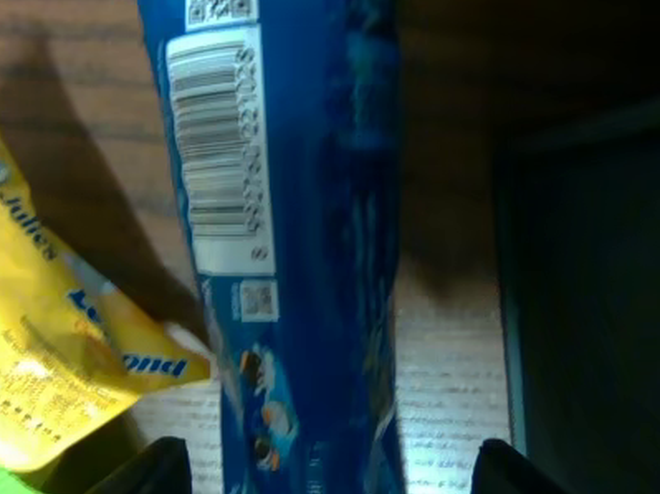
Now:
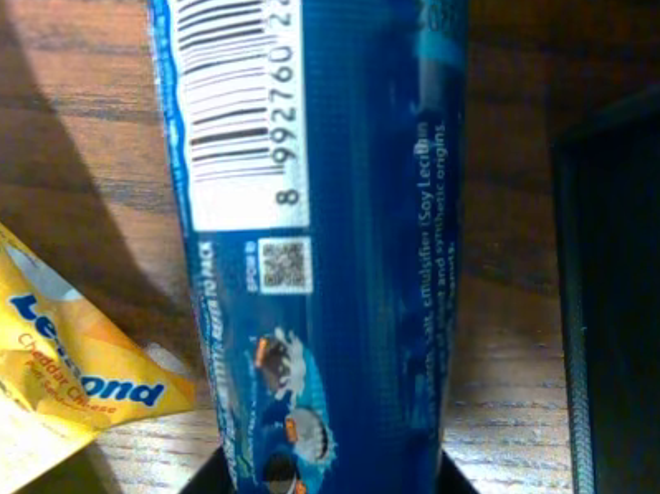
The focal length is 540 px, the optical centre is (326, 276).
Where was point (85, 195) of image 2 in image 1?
[117, 205]
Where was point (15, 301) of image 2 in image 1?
[71, 295]
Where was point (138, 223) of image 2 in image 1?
[160, 228]
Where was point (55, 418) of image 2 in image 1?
[106, 386]
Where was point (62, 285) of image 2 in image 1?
[100, 280]
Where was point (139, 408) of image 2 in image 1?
[169, 378]
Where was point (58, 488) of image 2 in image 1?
[98, 447]
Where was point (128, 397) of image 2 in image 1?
[159, 370]
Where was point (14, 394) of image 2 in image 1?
[75, 367]
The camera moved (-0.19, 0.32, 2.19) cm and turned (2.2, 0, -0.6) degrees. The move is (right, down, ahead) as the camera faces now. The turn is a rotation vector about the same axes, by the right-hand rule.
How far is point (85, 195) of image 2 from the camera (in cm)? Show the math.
Match in image 1: (117, 205)
Lens distortion: small
With the camera's turn undone = (117, 205) rotated by (-2.2, 0, 0.6) degrees = (119, 224)
Parallax in x = 119 − 85 = 34 px
Pixels from centre = 119 − 326 = -207 px
Depth = (focal length × move right − pixels from centre × move ahead) ÷ parallax = (540 × (-0.19) − (-207) × 2.19) ÷ 34 = (-102.6 − (-453.33)) ÷ 34 = 350.73 ÷ 34 = 10.3 cm
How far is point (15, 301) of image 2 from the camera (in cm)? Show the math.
Match in image 1: (71, 295)
Lens distortion: small
With the camera's turn undone = (71, 295) rotated by (-2.2, 0, 0.6) degrees = (70, 313)
Parallax in x = 70 − 15 = 55 px
Pixels from centre = 70 − 326 = -256 px
Depth = (focal length × move right − pixels from centre × move ahead) ÷ parallax = (540 × (-0.19) − (-256) × 2.19) ÷ 55 = (-102.6 − (-560.64)) ÷ 55 = 458.04 ÷ 55 = 8.3 cm
